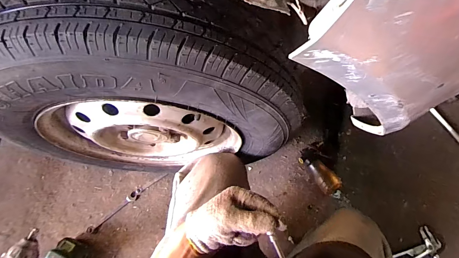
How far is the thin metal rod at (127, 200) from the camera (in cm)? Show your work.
Endpoints: (89, 233), (164, 174)
Real size ≈ 31.7 cm
Size in pixels = √((164 − 89)² + (233 − 174)²) = 95 px
Focal length ≈ 270 px
Distance from the camera = focal length × real size / size in pixels = 270 × 31.7 / 95 = 90.1 cm
